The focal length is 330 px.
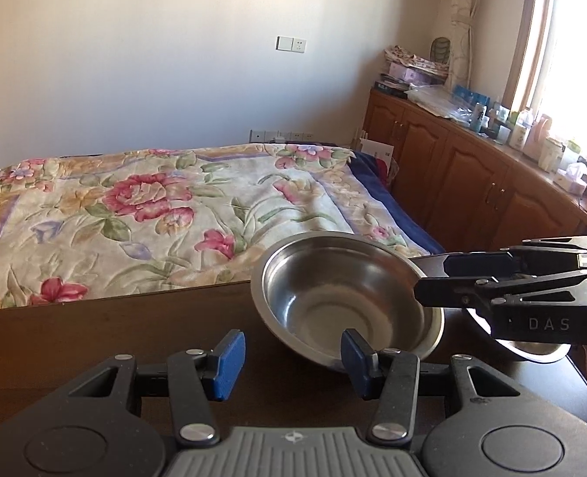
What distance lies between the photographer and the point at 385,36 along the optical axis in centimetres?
176.2

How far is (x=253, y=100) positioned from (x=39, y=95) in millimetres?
1290

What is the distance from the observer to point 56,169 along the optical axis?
90.9cm

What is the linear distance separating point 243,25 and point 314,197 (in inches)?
48.85

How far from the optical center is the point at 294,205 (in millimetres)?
936

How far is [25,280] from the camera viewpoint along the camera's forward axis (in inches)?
20.51

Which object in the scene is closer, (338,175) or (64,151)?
(338,175)

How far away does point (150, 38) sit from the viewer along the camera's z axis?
4.549 ft

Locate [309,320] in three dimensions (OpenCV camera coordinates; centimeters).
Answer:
(1.0, 5.3, 20.9)

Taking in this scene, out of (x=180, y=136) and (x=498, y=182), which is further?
(x=180, y=136)

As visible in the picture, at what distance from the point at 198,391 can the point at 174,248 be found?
672mm

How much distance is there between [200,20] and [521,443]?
1.93m

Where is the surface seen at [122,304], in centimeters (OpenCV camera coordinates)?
(-13.0, 4.8, 22.0)

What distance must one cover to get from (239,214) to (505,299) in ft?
2.53

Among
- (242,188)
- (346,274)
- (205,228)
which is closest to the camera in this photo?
(346,274)

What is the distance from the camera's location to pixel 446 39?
1688 millimetres

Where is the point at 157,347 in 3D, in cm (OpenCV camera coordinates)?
(-9.1, 7.2, 19.6)

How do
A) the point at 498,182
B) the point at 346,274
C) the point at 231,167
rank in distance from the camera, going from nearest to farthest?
the point at 346,274, the point at 231,167, the point at 498,182

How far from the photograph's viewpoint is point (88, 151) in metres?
1.60

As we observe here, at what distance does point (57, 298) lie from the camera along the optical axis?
0.52 meters

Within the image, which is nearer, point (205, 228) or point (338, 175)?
point (205, 228)

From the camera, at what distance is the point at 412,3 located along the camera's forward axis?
163.8cm

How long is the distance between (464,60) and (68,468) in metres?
2.14
